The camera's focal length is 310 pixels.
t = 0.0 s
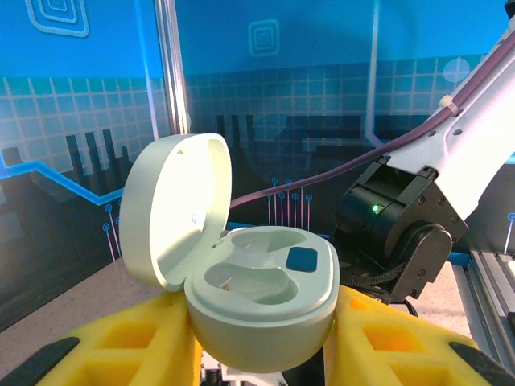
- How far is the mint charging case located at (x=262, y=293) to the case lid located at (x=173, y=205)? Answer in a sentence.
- Between the mint charging case located at (x=262, y=293) and the case lid located at (x=173, y=205), the distance is 3.6cm.
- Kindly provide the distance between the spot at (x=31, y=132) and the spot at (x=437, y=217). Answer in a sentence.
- The estimated distance from the spot at (x=437, y=217) to the spot at (x=31, y=132) is 62.4cm.
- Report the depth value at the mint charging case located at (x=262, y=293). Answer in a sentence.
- From the look of it, the mint charging case located at (x=262, y=293) is 7.7cm from the camera.
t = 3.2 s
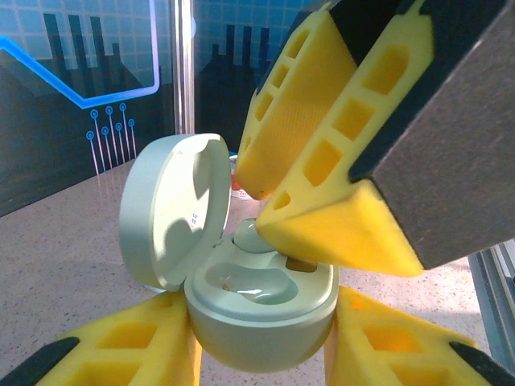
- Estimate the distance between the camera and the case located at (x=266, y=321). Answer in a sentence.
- The case located at (x=266, y=321) is at a depth of 6.5cm.
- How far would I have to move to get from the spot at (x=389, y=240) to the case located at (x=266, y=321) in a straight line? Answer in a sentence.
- Taking depth into account, the spot at (x=389, y=240) and the case located at (x=266, y=321) are 3.0cm apart.
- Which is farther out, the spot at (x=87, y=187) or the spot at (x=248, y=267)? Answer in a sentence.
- In this photo, of the spot at (x=87, y=187) and the spot at (x=248, y=267), the more distant one is the spot at (x=87, y=187).
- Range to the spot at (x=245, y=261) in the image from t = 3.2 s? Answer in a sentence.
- The camera is separated from the spot at (x=245, y=261) in the image from t = 3.2 s by 8.6cm.
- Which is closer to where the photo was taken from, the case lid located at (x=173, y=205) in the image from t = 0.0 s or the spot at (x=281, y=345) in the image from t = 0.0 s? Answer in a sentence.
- The case lid located at (x=173, y=205) in the image from t = 0.0 s and the spot at (x=281, y=345) in the image from t = 0.0 s differ in depth, and the closer of them is the spot at (x=281, y=345) in the image from t = 0.0 s.
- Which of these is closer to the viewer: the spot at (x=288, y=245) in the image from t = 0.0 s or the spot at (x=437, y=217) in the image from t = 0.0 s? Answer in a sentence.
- Out of the spot at (x=288, y=245) in the image from t = 0.0 s and the spot at (x=437, y=217) in the image from t = 0.0 s, closest to the camera is the spot at (x=288, y=245) in the image from t = 0.0 s.
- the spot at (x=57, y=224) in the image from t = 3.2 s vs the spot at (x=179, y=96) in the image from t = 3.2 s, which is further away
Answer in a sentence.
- In terms of distance to the camera, between the spot at (x=57, y=224) in the image from t = 3.2 s and the spot at (x=179, y=96) in the image from t = 3.2 s the larger belongs to the spot at (x=179, y=96) in the image from t = 3.2 s.
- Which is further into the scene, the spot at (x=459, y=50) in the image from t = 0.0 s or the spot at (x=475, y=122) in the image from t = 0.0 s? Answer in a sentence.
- As for the spot at (x=459, y=50) in the image from t = 0.0 s and the spot at (x=475, y=122) in the image from t = 0.0 s, the farther away is the spot at (x=459, y=50) in the image from t = 0.0 s.
